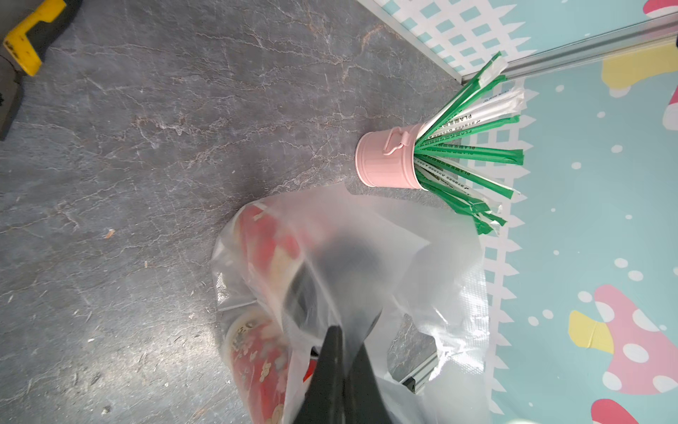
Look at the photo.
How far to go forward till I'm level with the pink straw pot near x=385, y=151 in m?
0.289 m.
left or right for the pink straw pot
Right.
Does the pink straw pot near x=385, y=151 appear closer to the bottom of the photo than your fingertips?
No.
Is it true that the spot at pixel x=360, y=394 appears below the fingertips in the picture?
Yes.
